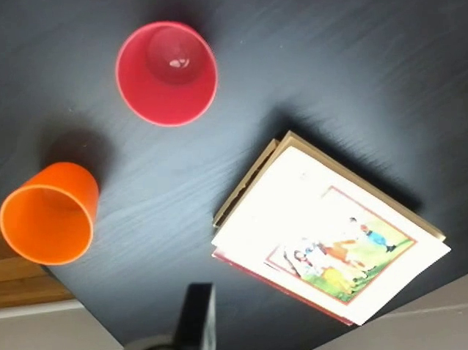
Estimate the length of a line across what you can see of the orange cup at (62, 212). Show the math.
Real size ~ 9.3 cm
Endpoints: (13, 249), (97, 186)
Size in the image = sqrt((97 - 13)**2 + (249 - 186)**2) = 105 px
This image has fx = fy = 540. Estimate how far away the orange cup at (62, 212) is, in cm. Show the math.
Distance = focal length * real size / size in the image = 540 * 9.3 / 105 = 47.8 cm
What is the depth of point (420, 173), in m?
0.552
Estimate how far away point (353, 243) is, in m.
0.543
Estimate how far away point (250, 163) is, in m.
0.536
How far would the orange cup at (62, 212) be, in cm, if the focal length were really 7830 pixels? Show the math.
Distance = focal length * real size / size in the image = 7830 * 9.3 / 105 = 693.5 cm
